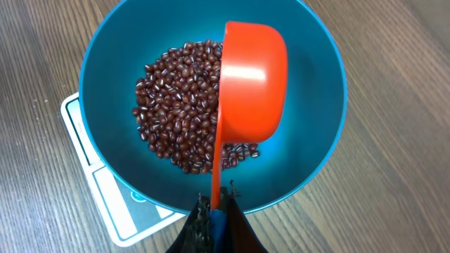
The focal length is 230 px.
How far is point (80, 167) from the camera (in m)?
0.222
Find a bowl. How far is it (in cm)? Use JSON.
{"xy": [148, 27], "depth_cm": 17.9}
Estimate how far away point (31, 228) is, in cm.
20.6
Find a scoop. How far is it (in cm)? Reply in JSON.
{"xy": [254, 69], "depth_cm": 9.5}
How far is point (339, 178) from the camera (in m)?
0.235
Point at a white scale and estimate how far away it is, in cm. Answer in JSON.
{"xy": [135, 218], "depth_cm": 19.8}
